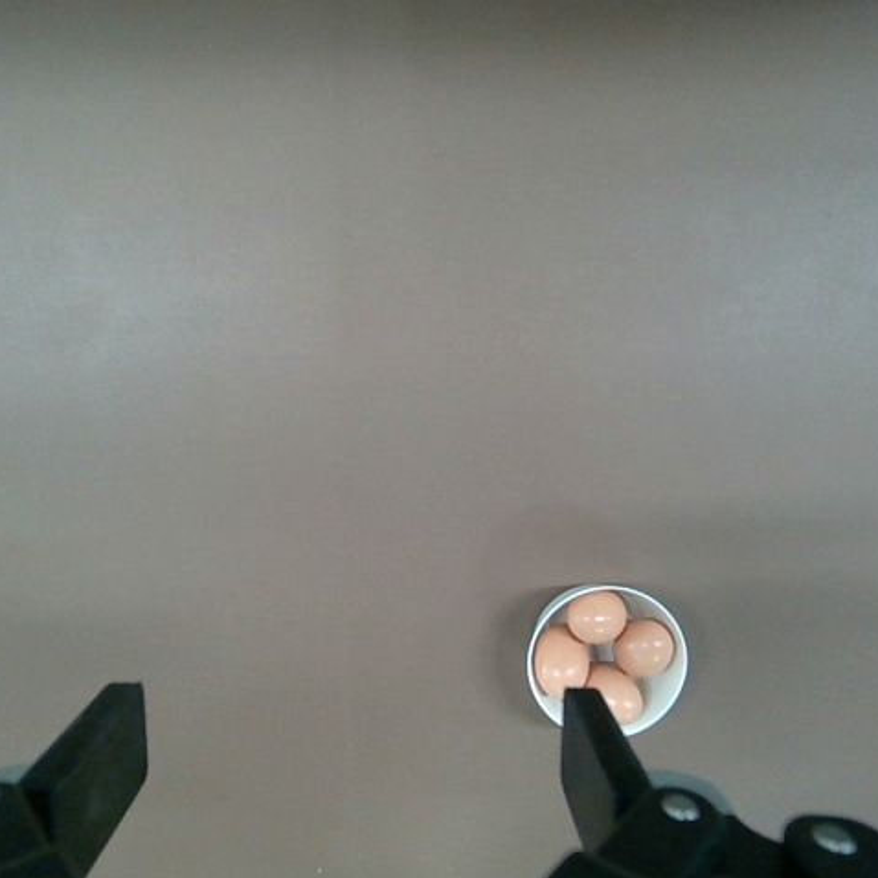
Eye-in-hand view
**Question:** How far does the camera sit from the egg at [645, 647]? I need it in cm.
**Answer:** approximately 52 cm

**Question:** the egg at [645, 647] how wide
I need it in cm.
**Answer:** approximately 4 cm

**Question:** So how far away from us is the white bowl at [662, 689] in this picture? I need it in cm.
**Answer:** approximately 52 cm

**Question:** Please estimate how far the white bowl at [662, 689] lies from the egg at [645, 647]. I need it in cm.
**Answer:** approximately 4 cm

